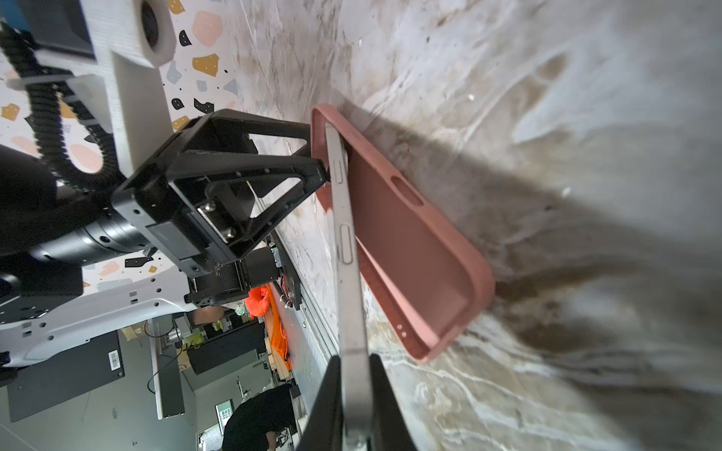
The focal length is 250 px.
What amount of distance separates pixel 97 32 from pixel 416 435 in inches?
10.51

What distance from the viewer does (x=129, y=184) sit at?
0.427ft

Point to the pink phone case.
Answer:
(410, 254)

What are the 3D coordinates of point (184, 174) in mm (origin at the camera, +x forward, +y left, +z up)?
(129, 88, 24)

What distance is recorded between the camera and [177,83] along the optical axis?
0.542m

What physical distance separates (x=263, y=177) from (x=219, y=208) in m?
0.033

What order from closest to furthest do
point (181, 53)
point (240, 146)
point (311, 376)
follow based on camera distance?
point (240, 146), point (311, 376), point (181, 53)

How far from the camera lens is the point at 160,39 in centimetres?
12.8

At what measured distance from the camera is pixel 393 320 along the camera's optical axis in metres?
0.143

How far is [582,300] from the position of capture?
0.228 feet

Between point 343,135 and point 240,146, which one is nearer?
point 343,135

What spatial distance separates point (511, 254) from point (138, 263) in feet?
2.643

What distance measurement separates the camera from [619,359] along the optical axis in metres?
0.065

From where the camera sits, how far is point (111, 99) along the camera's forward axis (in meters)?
0.122

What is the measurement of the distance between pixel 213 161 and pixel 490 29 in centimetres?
13.4

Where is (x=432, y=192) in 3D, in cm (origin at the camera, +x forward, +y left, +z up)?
(11.0, -3.3, 1.3)

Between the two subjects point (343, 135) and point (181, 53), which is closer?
point (343, 135)

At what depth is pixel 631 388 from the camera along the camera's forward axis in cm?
6.4
